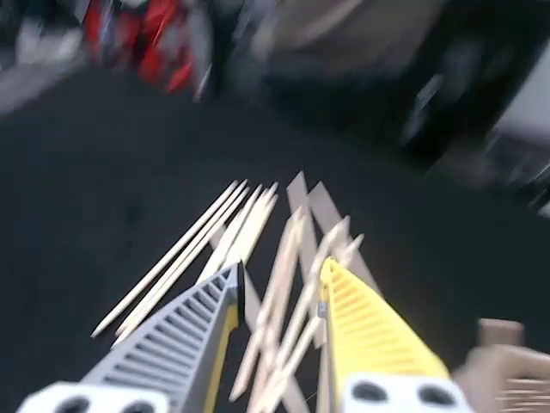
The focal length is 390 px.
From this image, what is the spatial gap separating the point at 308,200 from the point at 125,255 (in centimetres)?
18.2

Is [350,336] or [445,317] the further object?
[445,317]

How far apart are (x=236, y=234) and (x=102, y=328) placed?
135mm

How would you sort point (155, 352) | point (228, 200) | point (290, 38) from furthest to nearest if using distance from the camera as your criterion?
point (290, 38) > point (228, 200) > point (155, 352)

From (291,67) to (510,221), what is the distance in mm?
429

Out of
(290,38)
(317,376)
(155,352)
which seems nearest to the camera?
(155,352)

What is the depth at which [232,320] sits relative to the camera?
11.7cm

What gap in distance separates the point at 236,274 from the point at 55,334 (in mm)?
251

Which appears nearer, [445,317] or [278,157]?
[445,317]

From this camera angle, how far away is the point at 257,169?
16.36 inches

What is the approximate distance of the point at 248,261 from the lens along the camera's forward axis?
351mm

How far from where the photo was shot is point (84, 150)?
1.356ft

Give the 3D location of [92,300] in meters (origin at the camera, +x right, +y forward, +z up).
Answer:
(-0.142, 0.321, -0.081)

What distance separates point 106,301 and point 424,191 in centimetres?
32.6

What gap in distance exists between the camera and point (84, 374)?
0.945ft

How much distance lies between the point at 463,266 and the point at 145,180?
1.046 ft

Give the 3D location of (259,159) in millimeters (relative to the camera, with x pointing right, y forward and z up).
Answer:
(-7, 424, 45)

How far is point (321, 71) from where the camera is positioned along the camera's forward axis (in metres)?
0.668

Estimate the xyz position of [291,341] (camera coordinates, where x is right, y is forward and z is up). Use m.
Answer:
(0.021, 0.314, -0.112)

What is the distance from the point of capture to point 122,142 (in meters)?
0.424

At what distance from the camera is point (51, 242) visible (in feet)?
1.143

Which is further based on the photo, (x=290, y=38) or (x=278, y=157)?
(x=290, y=38)

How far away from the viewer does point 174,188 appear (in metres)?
0.393
